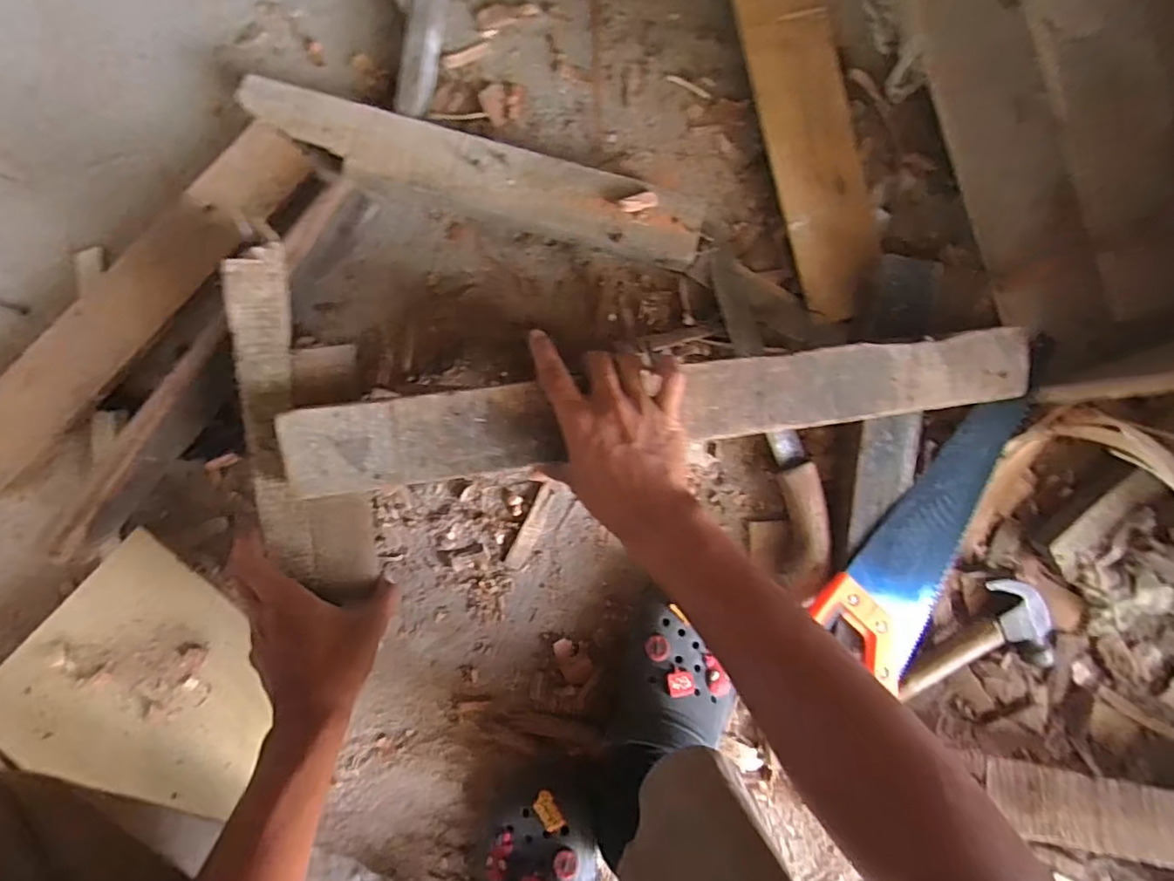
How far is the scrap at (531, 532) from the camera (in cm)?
54.2
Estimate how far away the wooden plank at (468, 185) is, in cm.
50.4
